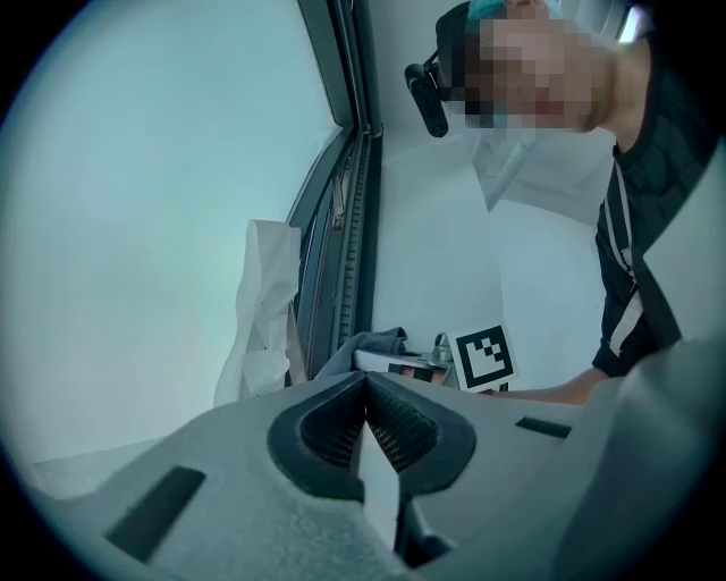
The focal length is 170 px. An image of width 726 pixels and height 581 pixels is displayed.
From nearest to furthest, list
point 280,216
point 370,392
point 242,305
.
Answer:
point 370,392, point 242,305, point 280,216

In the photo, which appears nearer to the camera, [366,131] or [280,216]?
[280,216]

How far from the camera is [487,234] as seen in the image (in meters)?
0.32

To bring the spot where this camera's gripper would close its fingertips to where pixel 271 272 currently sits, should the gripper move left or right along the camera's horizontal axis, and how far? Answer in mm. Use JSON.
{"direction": "left", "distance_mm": 146}

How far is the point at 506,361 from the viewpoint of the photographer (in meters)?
0.14

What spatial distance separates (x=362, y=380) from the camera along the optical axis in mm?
94

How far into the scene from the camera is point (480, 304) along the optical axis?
28.0 centimetres

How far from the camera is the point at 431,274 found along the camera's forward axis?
0.31 metres

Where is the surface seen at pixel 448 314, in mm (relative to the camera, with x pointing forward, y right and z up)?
(286, 152, -50)

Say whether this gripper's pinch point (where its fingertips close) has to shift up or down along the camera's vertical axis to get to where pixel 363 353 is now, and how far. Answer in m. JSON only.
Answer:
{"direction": "down", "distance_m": 0.040}

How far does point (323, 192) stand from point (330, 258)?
0.462ft

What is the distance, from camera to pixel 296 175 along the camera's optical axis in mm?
298

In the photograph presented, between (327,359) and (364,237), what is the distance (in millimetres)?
236

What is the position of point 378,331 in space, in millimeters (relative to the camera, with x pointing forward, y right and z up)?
(301, 26, -80)

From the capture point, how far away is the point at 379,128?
364mm

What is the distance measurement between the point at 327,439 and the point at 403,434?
37mm

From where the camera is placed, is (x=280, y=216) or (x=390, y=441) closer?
(x=390, y=441)

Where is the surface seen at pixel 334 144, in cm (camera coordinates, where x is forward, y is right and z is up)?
(35.4, -7.4, 35.8)

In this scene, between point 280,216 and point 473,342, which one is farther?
point 280,216

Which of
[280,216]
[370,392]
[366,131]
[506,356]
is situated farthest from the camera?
[366,131]

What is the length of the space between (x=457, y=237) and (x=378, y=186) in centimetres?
22.2

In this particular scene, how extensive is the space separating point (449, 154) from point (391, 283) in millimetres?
418

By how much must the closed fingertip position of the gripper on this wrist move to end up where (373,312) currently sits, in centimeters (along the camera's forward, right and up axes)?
(20.2, 1.1, 0.7)

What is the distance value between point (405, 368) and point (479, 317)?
0.18 meters

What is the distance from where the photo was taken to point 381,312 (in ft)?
1.02

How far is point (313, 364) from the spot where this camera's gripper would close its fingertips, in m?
0.20

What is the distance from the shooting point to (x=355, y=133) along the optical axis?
0.36m
